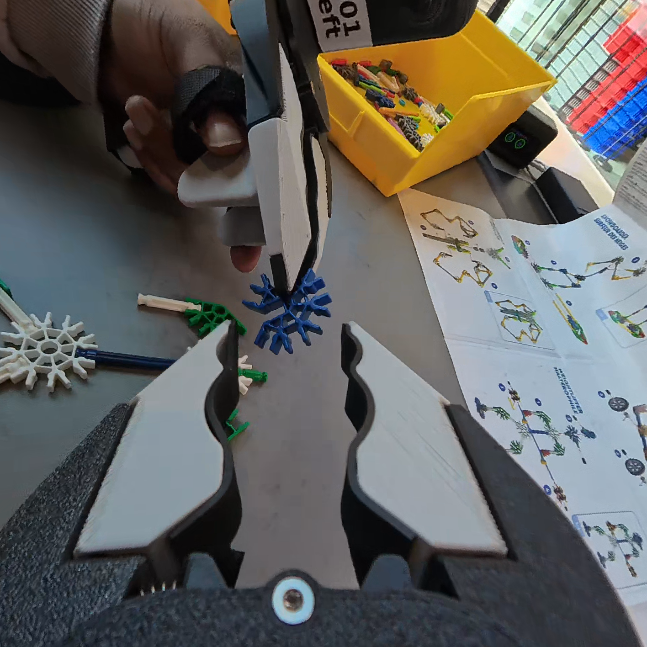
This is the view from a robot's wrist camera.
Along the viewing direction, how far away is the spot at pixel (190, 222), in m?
The range from the camera to the spot at pixel (190, 222) is 0.244 metres.
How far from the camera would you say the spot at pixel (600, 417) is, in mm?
The distance between the lens and the spot at pixel (600, 417) is 334 millimetres.
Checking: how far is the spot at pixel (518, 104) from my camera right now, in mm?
The camera is separated from the spot at pixel (518, 104) by 448 millimetres.
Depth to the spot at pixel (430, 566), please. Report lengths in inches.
Measured from the camera, the spot at pixel (430, 566) is 2.4 inches away.
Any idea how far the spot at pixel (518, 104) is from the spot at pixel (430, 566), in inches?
The segment joining the spot at pixel (518, 104) and the spot at pixel (430, 566) has a length of 20.1 inches.
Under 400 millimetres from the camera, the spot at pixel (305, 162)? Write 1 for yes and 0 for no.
1
